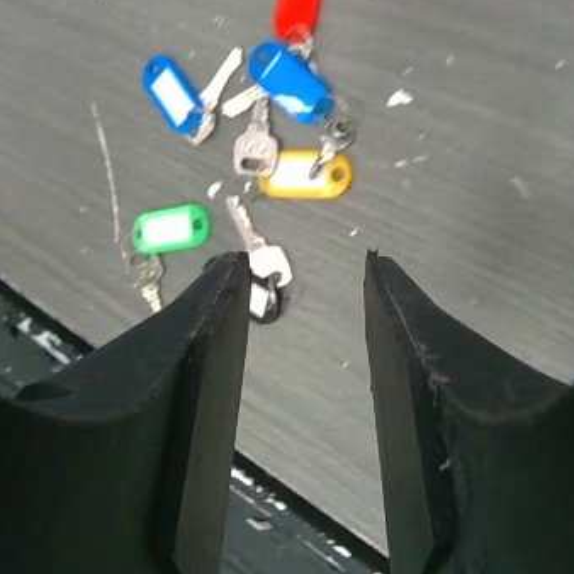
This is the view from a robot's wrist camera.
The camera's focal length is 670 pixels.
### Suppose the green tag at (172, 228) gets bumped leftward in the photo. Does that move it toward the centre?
No

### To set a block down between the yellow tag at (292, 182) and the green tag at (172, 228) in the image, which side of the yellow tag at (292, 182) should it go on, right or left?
Left

